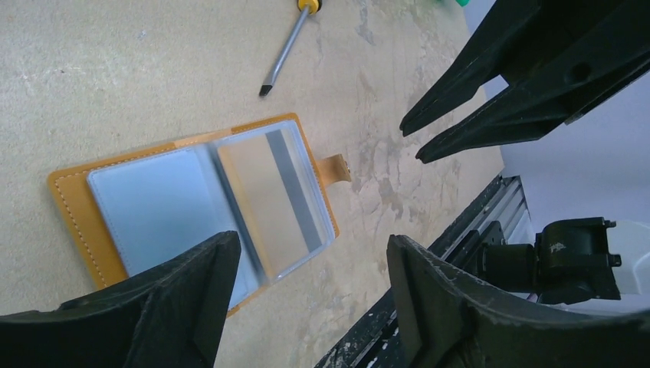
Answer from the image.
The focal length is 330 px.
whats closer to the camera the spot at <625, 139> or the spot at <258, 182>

That would be the spot at <258, 182>.

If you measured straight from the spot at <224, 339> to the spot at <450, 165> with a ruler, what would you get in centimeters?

Just about 36.7 centimetres.

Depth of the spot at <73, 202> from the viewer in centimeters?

14.3 centimetres or so.

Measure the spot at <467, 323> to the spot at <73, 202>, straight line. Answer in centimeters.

Somewhere around 16.2 centimetres.

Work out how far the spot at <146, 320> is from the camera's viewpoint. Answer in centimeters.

About 7.4 centimetres.

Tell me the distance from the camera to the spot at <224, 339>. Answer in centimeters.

Close to 19.1 centimetres.

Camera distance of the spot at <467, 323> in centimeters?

Approximately 6.8 centimetres.

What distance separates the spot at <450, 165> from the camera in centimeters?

The spot at <450, 165> sits about 45.4 centimetres away.

